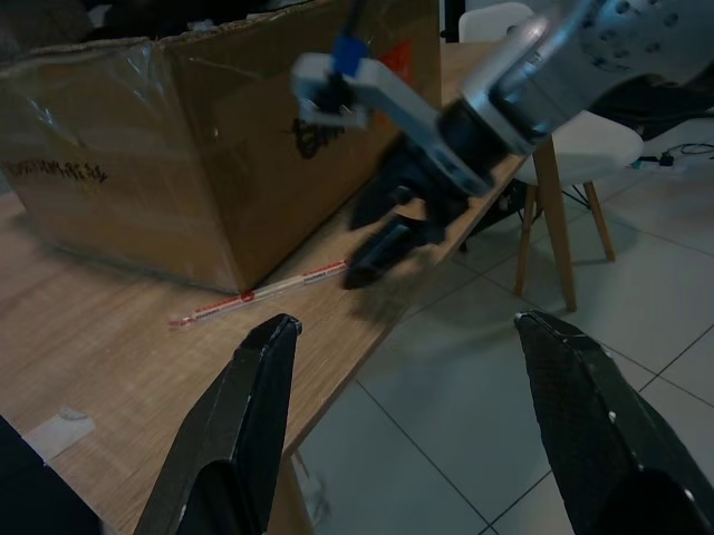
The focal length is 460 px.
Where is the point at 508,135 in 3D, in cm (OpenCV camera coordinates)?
(8.3, -7.6, 26.3)

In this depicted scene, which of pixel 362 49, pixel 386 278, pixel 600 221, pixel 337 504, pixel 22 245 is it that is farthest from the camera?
pixel 600 221

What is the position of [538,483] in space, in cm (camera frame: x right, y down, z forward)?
(31.8, 40.1, 83.0)

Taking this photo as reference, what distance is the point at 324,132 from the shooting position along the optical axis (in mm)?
397

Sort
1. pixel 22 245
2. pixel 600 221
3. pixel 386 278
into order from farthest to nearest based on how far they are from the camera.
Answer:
pixel 600 221 > pixel 22 245 > pixel 386 278

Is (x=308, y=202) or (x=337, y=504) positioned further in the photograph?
(x=337, y=504)

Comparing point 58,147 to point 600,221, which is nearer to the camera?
point 58,147

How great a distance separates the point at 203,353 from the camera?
0.288 meters

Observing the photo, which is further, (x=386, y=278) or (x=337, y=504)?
(x=337, y=504)

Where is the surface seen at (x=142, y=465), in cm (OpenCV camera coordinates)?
(-11.2, 10.0, 22.3)

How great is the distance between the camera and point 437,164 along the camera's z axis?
0.282 metres

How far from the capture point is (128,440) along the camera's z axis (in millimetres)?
238

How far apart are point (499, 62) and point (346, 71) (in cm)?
8.6

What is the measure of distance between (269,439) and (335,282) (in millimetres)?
258

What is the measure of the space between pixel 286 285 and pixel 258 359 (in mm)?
259

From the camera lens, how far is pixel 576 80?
9.38 inches

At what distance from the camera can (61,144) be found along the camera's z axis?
0.342 metres

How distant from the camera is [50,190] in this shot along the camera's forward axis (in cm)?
38.9

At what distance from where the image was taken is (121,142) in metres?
0.310

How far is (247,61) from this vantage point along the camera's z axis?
30.7 cm

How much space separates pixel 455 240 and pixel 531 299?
912 mm

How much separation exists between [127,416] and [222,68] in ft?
0.726

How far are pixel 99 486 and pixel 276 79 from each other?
0.279 metres
